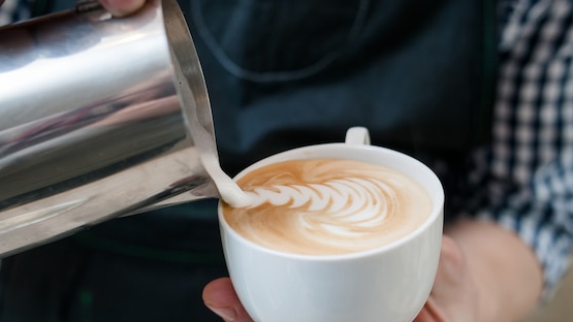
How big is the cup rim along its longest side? Roughly 4.0 inches.
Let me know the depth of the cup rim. Looks like 18.4 inches.
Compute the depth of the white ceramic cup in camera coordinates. Somewhere near 15.3 inches.
